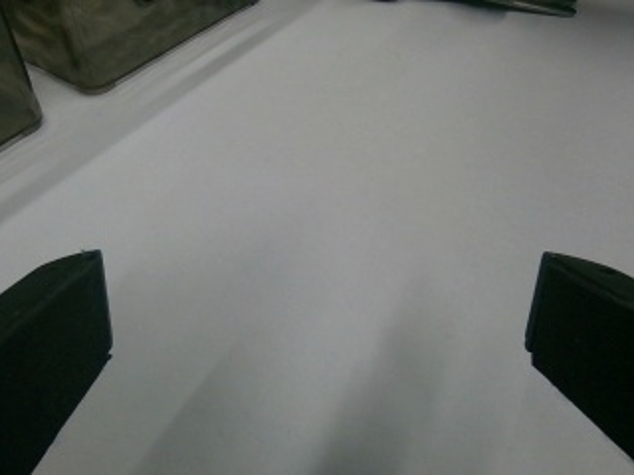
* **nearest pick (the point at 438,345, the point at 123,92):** point at 438,345
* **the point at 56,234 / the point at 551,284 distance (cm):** 15.1
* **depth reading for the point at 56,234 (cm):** 14.6
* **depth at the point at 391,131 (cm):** 21.5
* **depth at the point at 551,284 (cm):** 8.4
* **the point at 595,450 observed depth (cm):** 13.4
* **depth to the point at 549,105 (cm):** 25.3
